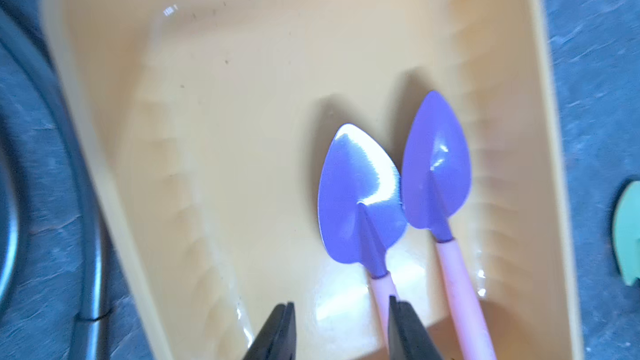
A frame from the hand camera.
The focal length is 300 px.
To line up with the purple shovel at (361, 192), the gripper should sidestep right.
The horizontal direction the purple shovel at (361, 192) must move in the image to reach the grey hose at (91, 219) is left.
